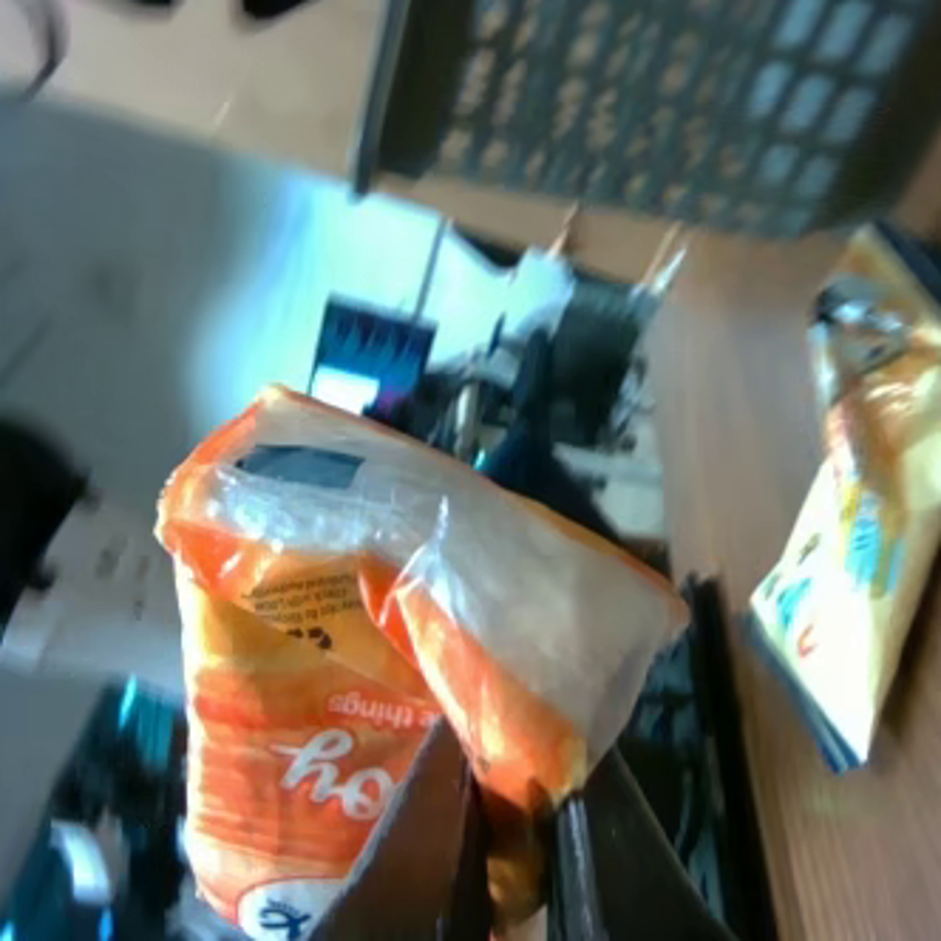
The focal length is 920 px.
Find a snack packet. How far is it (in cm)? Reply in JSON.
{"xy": [902, 333], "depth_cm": 35.7}
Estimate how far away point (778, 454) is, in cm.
53.8
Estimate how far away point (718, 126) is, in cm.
45.2
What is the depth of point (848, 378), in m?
0.377
